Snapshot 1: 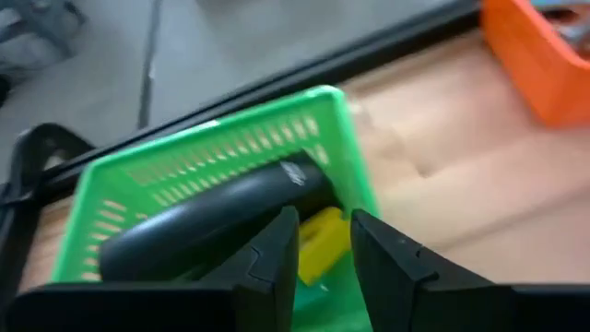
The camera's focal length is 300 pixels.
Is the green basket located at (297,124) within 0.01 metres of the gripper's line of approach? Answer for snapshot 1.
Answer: no
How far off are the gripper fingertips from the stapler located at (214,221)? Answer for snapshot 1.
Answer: Close to 0.05 metres.
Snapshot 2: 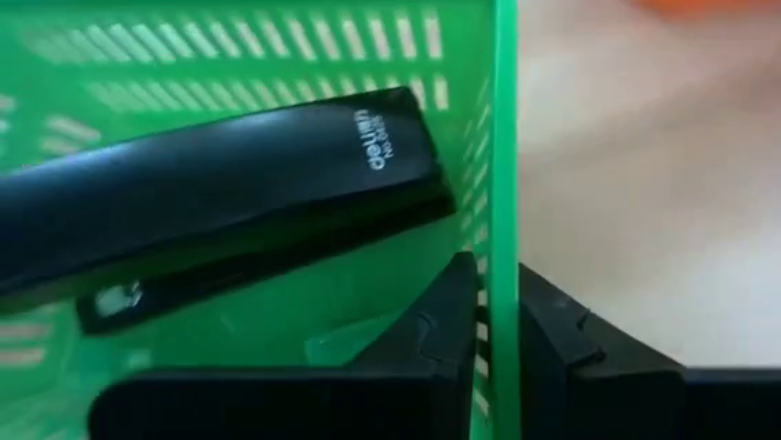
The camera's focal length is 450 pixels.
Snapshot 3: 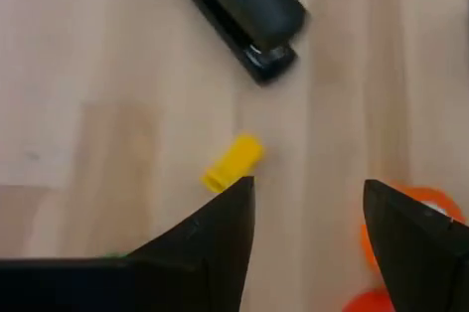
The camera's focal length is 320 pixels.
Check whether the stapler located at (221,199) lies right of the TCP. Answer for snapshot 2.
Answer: no
